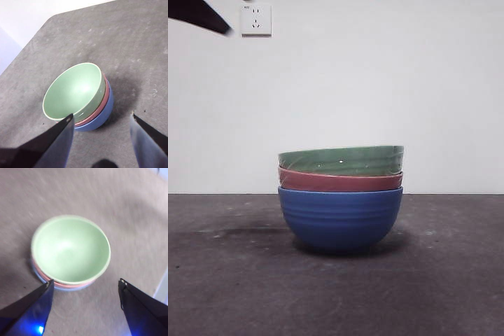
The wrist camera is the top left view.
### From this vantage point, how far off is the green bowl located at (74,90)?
~42.6 cm.

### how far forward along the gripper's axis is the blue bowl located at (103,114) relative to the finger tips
~17.9 cm.

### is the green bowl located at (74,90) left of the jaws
Yes.

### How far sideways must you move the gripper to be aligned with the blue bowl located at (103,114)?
Right 0.2 cm.

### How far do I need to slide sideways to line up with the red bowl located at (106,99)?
Right 0.8 cm.

